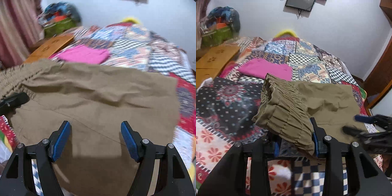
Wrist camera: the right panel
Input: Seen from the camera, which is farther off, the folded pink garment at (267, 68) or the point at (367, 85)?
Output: the point at (367, 85)
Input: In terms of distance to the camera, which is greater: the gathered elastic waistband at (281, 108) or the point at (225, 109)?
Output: the point at (225, 109)
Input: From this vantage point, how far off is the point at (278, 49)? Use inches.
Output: 22.5 inches
